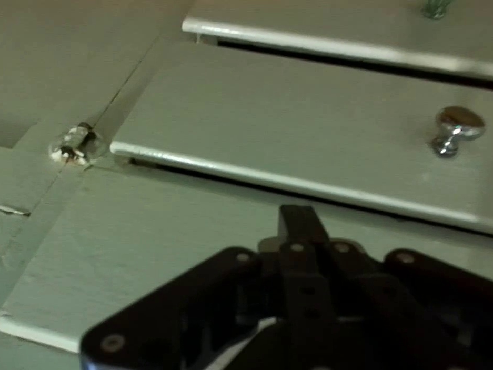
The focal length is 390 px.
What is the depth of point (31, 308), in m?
0.196
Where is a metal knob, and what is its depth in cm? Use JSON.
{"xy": [459, 121], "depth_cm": 25.1}
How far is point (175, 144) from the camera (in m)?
0.258
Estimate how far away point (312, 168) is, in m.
0.248
